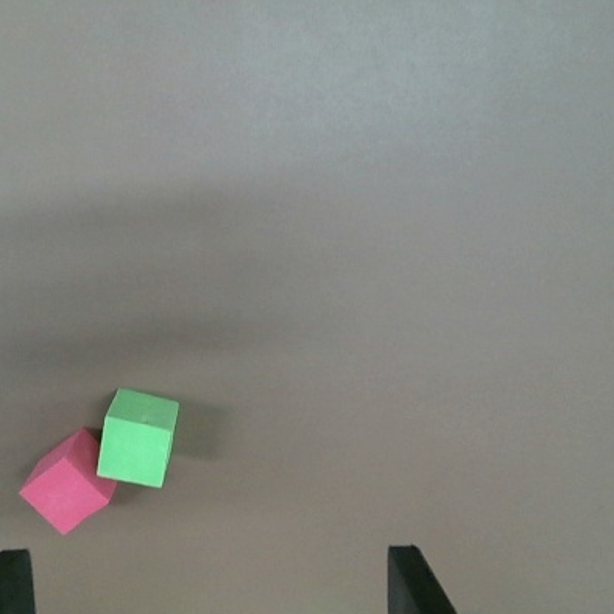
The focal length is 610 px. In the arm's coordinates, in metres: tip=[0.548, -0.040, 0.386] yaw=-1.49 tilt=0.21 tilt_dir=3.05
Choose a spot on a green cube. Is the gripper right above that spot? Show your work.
Green cube: at (139, 429)
Where the gripper would land: (250, 265)
Offset right in the picture ≈ -0.096 m
Offset up in the picture ≈ -0.131 m
Picture right, in the arm's axes = (cos(yaw), sin(yaw)) = (cos(-1.49), sin(-1.49)) = (0.081, -0.997)
Picture up, in the arm's axes = (-sin(yaw), cos(yaw)) = (0.997, 0.081)
Move = offset right × picture right + offset up × picture up = -0.096 × (0.081, -0.997) + (-0.131) × (0.997, 0.081) = (-0.138, 0.085) m
New position = tip + move = (0.548, -0.040) + (-0.138, 0.085) = (0.410, 0.045) m
Length of the move = √((-0.138)² + 0.085²) = 0.162 m
Lined up (within 0.02 m)? 0.162 ≥ 0.02, so no
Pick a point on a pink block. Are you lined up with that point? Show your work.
Pink block: at (66, 490)
Where the gripper would land: (250, 265)
Offset right in the picture ≈ -0.167 m
Offset up in the picture ≈ -0.191 m
Picture right, in the arm's axes = (cos(yaw), sin(yaw)) = (cos(-1.49), sin(-1.49)) = (0.081, -0.997)
Picture up, in the arm's axes = (-sin(yaw), cos(yaw)) = (0.997, 0.081)
Move = offset right × picture right + offset up × picture up = -0.167 × (0.081, -0.997) + (-0.191) × (0.997, 0.081) = (-0.204, 0.151) m
New position = tip + move = (0.548, -0.040) + (-0.204, 0.151) = (0.344, 0.111) m
Length of the move = √((-0.204)² + 0.151²) = 0.254 m
Lined up (within 0.02 m)? 0.254 ≥ 0.02, so no
